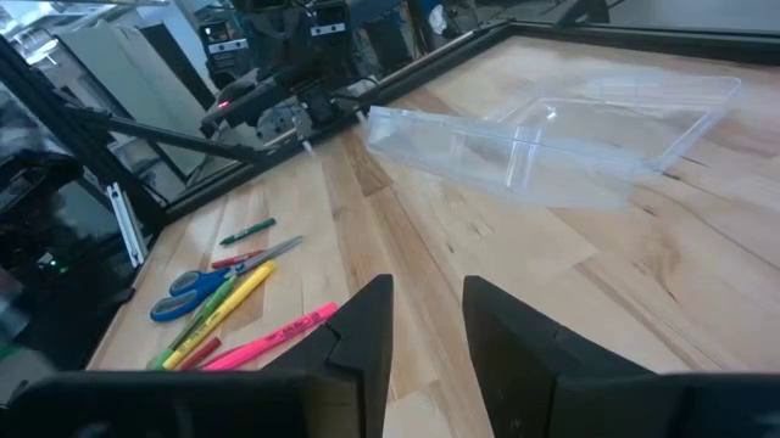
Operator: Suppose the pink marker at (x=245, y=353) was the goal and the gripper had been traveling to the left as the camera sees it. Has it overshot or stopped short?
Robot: Stopped short.
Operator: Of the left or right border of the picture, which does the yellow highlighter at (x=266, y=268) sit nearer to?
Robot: Left.
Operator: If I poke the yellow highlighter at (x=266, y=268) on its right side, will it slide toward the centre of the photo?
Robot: No.
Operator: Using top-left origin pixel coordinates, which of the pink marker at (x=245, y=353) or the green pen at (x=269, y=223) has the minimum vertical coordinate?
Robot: The green pen.
